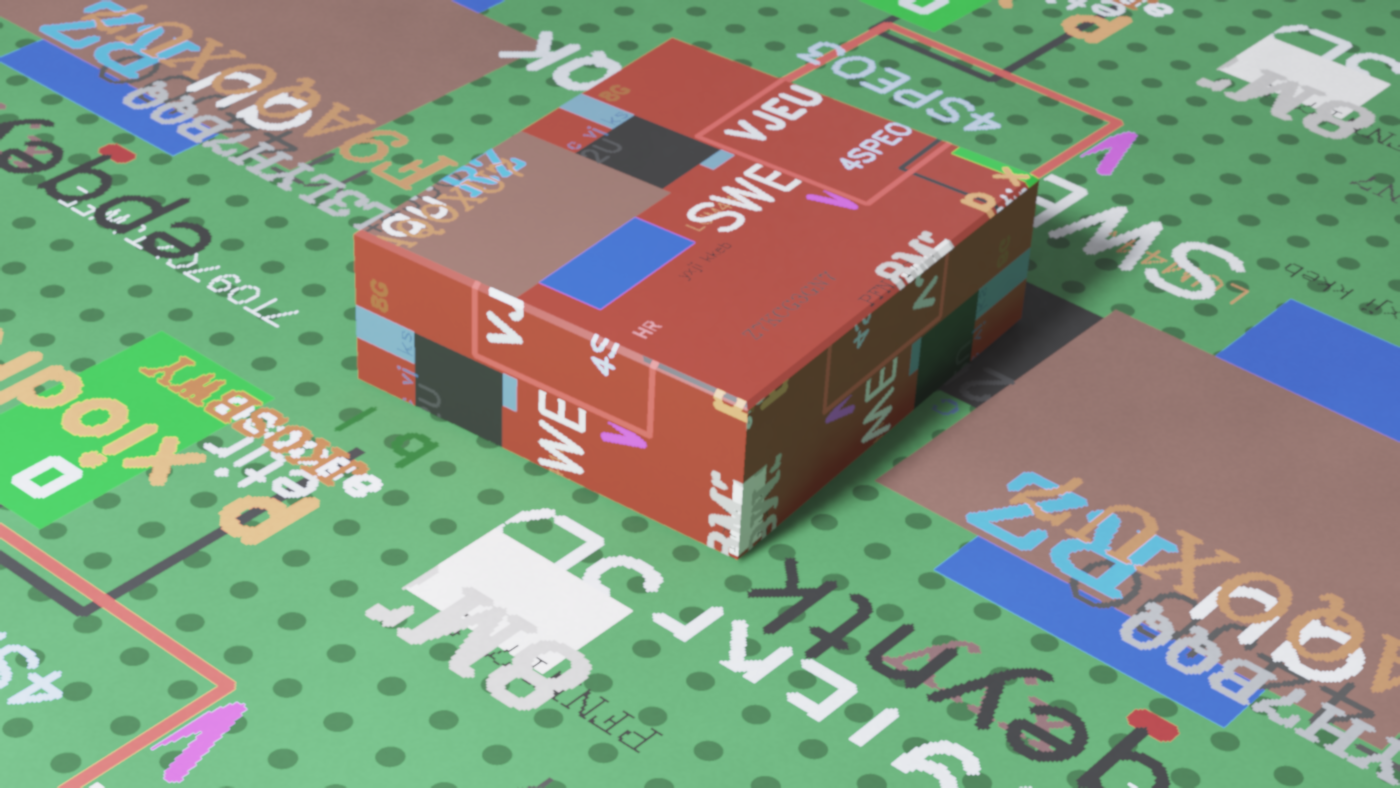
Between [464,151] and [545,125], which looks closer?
[545,125]

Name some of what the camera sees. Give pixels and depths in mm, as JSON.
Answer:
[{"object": "box", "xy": [694, 289], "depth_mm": 419}]

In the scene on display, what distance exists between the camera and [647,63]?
475 mm

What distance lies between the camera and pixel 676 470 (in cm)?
41.0

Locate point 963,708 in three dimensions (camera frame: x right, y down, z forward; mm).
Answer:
(36, 43, 388)

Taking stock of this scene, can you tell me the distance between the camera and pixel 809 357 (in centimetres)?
40.6

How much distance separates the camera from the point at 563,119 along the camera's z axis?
458mm

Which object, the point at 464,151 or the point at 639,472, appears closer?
the point at 639,472

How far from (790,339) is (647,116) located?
6.7 centimetres

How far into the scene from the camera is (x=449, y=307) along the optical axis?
0.42 m

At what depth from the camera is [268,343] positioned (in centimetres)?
45.2

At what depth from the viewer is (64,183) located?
0.49m

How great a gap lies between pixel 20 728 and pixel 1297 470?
19.6 cm

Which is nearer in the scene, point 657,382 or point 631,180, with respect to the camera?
point 657,382

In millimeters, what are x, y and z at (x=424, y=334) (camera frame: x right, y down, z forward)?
(-42, -9, 429)

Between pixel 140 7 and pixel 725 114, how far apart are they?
141mm

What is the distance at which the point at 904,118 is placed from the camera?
52.1 centimetres

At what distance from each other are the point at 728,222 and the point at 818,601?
0.07m
